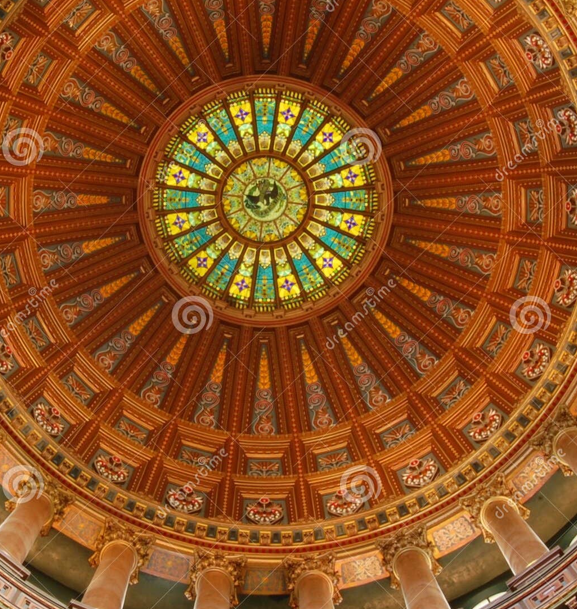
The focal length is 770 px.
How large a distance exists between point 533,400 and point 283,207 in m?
11.6

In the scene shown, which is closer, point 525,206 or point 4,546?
point 4,546

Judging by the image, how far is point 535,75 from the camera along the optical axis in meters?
22.2

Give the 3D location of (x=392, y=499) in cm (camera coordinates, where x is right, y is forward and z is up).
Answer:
(310, 2381, -582)

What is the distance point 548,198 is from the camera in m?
23.5

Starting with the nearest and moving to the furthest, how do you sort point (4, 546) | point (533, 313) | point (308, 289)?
point (4, 546), point (533, 313), point (308, 289)

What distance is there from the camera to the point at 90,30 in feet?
76.3

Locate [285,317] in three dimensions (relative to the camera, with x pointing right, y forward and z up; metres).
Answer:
(-0.11, 28.37, -0.48)

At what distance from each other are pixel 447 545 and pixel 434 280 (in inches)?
356

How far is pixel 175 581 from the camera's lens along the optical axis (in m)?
22.3

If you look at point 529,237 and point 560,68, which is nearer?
point 560,68

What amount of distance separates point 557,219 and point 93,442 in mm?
15663

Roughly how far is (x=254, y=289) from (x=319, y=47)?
9.11 m

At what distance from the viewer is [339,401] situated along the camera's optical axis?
88.6ft

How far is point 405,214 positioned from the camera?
91.3 feet

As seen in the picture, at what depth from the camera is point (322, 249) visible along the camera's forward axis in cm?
2898

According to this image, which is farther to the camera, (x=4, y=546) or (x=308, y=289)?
(x=308, y=289)

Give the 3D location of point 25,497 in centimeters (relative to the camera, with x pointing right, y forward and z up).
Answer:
(-728, 2178, -532)

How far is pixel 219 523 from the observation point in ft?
77.2

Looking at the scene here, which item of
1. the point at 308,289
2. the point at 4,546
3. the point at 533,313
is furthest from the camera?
the point at 308,289

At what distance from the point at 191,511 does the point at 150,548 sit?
77.9 inches

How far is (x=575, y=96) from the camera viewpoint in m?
20.4

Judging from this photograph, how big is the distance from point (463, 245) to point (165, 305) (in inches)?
424
